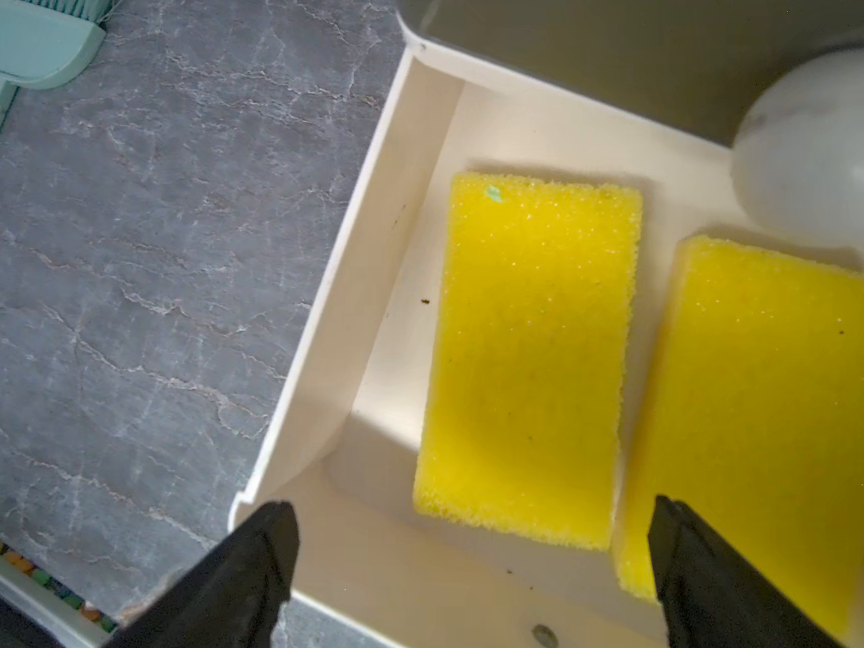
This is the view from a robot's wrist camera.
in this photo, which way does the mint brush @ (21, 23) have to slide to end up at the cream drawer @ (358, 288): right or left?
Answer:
right
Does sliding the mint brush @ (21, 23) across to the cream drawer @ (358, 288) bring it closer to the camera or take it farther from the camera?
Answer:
closer
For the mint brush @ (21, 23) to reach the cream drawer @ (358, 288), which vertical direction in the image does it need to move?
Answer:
down
